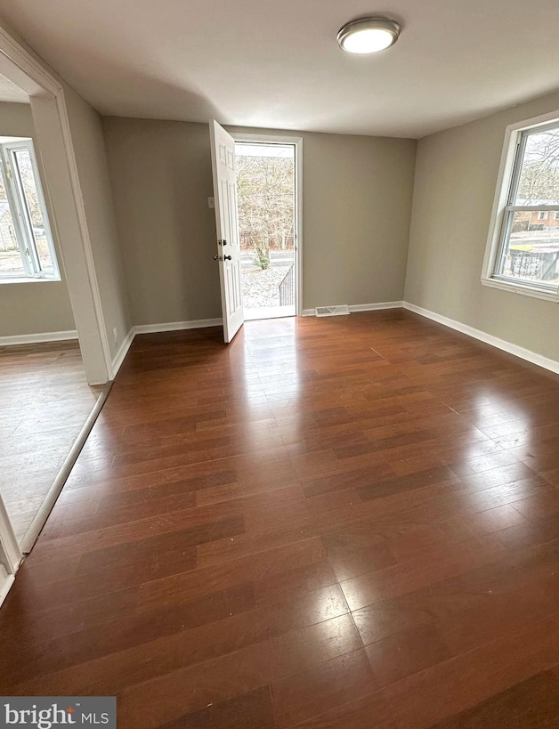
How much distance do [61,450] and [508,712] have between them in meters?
2.30

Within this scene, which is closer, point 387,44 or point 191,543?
point 191,543

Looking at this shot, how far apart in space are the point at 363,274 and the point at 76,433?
402cm

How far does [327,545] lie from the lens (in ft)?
4.92

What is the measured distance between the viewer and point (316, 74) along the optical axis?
250 cm

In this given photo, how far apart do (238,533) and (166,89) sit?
323 centimetres

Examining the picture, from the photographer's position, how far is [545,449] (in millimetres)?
2087

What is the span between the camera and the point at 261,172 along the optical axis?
7655mm

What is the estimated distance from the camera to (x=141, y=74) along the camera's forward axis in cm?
249

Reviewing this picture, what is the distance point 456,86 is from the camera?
9.00 ft

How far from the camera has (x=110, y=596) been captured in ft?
4.26

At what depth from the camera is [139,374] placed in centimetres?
317

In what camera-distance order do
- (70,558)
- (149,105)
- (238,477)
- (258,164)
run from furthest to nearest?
(258,164)
(149,105)
(238,477)
(70,558)

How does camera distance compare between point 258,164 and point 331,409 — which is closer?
point 331,409

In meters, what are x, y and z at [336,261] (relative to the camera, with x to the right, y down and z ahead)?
(0.76, -1.39, 4.75)

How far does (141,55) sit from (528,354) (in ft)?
12.7

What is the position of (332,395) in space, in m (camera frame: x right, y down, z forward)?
(0.41, 0.24, 2.74)

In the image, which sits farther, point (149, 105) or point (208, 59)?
point (149, 105)

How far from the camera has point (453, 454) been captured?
2.06m

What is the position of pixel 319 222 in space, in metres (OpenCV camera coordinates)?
(0.50, -1.80, 4.51)

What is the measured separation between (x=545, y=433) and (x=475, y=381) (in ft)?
2.52

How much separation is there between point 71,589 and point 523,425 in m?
2.63

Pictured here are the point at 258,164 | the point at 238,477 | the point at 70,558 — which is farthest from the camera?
the point at 258,164
